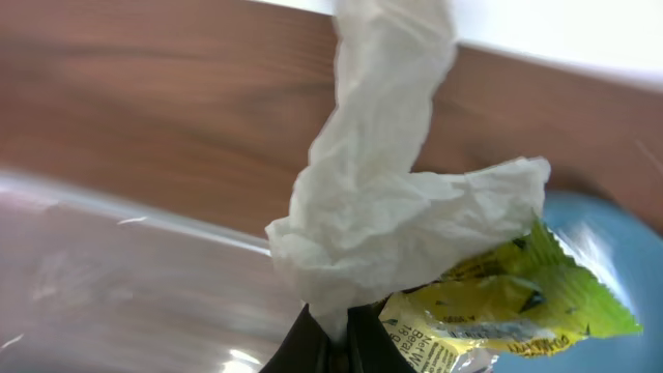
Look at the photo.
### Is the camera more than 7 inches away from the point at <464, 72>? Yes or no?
yes

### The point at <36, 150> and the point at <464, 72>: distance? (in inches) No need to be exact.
15 inches

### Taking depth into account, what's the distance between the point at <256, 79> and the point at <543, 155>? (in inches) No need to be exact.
10 inches

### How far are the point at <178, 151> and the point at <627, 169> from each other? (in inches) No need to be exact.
15 inches

